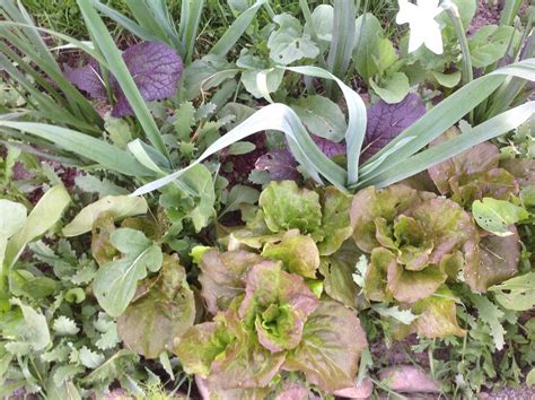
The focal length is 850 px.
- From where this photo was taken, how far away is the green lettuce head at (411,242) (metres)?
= 1.046
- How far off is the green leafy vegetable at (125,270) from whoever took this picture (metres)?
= 1.021
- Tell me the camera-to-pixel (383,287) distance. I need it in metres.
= 1.029
